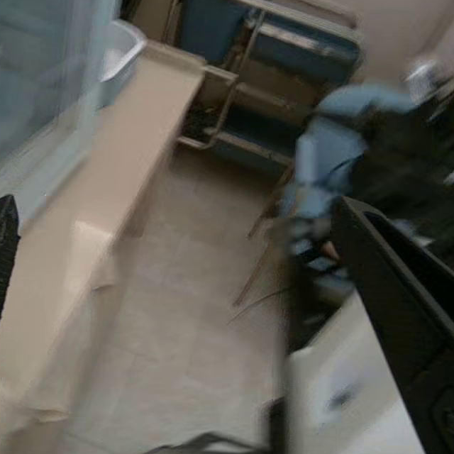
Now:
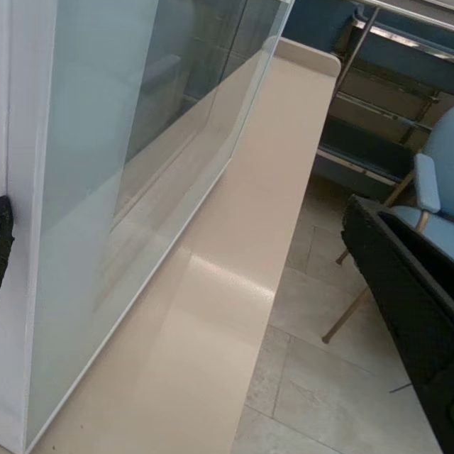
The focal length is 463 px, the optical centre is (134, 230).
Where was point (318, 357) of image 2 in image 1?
[230, 320]
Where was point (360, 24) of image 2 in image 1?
[249, 24]
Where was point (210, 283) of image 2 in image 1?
[56, 235]
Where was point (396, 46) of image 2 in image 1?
[281, 43]
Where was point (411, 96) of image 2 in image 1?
[305, 85]
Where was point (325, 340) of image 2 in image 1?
[236, 305]
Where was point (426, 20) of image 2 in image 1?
[304, 21]
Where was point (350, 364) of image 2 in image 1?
[258, 323]
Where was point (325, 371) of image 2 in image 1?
[236, 331]
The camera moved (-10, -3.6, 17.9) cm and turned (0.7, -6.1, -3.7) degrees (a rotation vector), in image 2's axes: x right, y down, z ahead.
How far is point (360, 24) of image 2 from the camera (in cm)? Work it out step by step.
Match in image 1: (249, 24)
Lens distortion: small
With the camera's turn undone = (249, 24) rotated by (-0.7, 6.1, 3.7) degrees = (316, 33)
Parallax in x = 316 - 360 = -44 px
Pixels from centre = 316 - 134 = 182 px
Depth = (focal length · move right - pixels from centre · move ahead) / parallax = (463 · (-10) - 182 · 17.9) / (-44) = (-4630 - 3257.8) / (-44) = -7887.8 / (-44) = 179.3 cm
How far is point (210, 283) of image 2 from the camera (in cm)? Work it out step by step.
Match in image 1: (56, 235)
Lens distortion: small
With the camera's turn undone = (56, 235) rotated by (-0.7, 6.1, 3.7) degrees = (106, 237)
Parallax in x = 106 - 210 = -104 px
Pixels from centre = 106 - 134 = -28 px
Depth = (focal length · move right - pixels from centre · move ahead) / parallax = (463 · (-10) - (-28) · 17.9) / (-104) = (-4630 - (-501.2)) / (-104) = -4128.8 / (-104) = 39.7 cm
